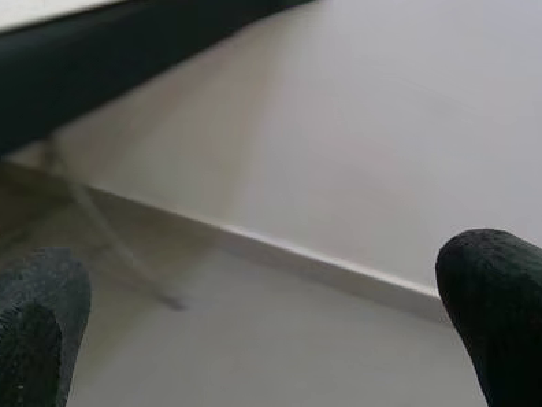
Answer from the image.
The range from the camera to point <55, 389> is 8.2 cm.
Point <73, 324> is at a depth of 8.8 cm.
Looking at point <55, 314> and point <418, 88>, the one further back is point <418, 88>.
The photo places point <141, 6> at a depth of 60.4 cm.
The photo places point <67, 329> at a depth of 8.6 cm.
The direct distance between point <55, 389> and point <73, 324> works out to 1.0 cm.
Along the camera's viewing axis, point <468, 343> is 9.7 cm out.
